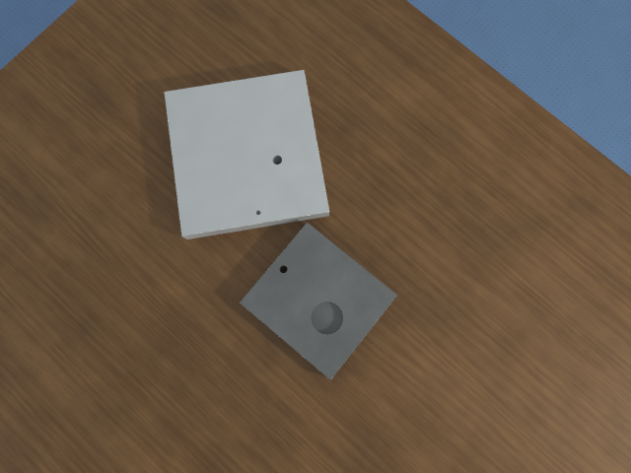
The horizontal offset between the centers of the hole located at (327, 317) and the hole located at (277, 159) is 0.17 m.
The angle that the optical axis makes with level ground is 80 degrees.
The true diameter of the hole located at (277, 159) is 0.01 m.
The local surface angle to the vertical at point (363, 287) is 90 degrees.
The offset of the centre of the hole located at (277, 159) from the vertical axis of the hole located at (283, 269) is 0.11 m.
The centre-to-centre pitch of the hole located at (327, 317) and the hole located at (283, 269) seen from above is 0.07 m.
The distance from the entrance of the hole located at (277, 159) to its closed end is 0.02 m.
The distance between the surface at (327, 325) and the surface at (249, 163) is 0.19 m.
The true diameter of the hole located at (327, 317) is 0.03 m.
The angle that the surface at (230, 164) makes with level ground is 0 degrees.
